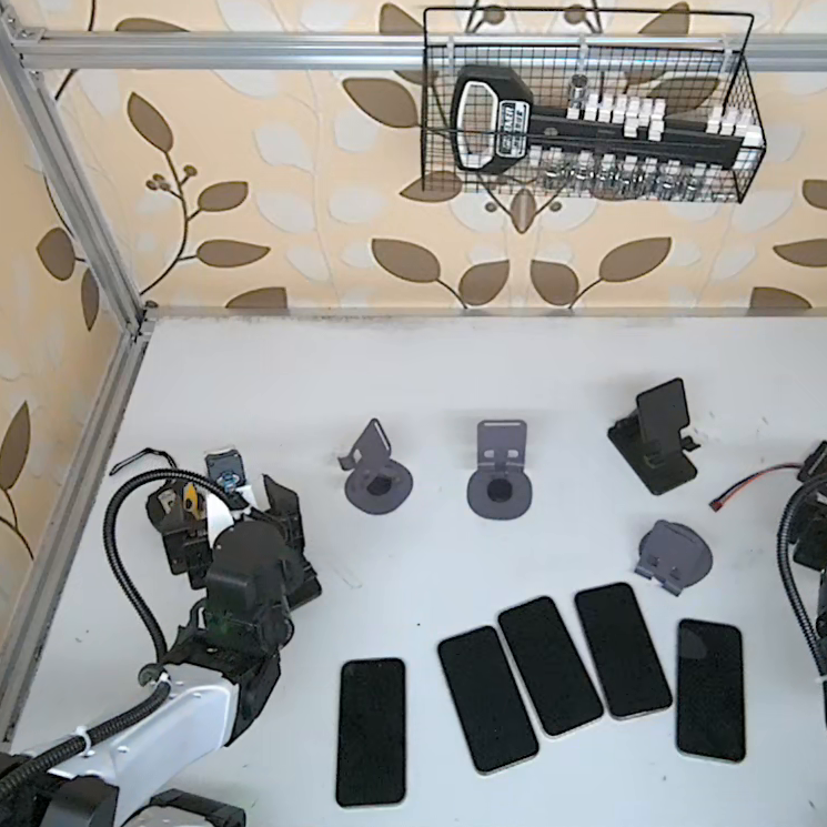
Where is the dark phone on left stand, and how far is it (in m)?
(496, 719), 0.852 m
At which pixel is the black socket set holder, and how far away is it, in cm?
(495, 118), 85.1 cm
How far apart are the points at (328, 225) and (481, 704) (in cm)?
66.6
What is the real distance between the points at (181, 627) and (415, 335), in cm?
61.9
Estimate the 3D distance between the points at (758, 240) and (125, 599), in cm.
93.4
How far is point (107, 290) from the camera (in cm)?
120.8
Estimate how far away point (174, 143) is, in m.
1.054
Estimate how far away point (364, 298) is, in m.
1.245
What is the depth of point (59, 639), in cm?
93.1
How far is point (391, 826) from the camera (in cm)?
79.3
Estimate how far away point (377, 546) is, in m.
1.014
